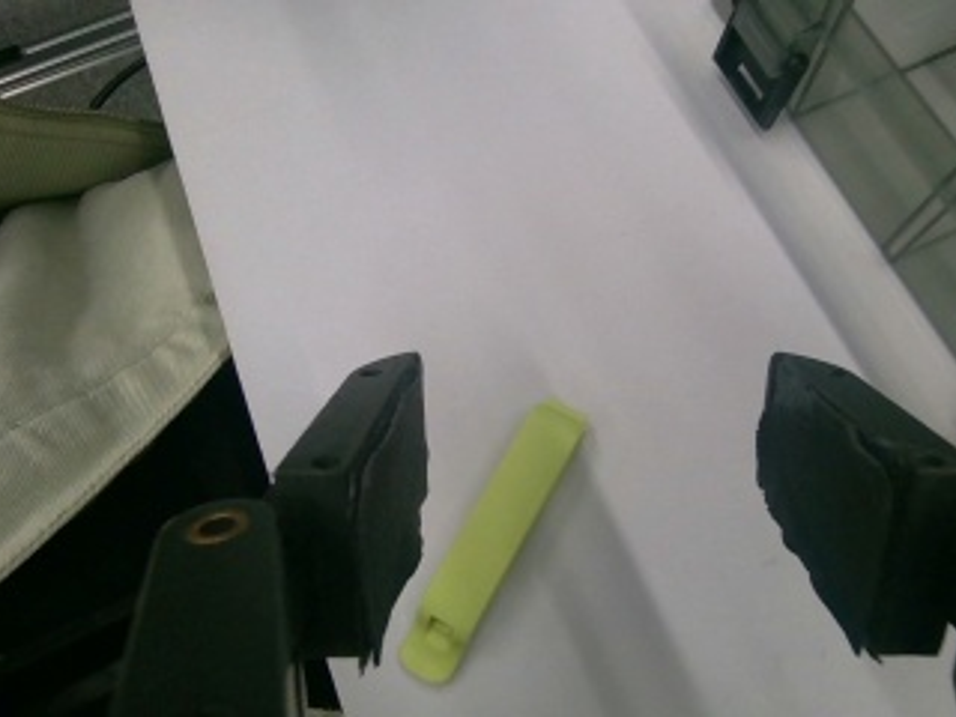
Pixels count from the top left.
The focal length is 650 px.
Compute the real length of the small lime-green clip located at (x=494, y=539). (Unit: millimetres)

around 68 millimetres

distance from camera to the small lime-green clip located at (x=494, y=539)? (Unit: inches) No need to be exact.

around 6 inches

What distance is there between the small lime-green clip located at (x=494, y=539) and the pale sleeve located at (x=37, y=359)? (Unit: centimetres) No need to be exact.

around 15 centimetres

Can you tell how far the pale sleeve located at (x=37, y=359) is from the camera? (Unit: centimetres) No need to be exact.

around 19 centimetres

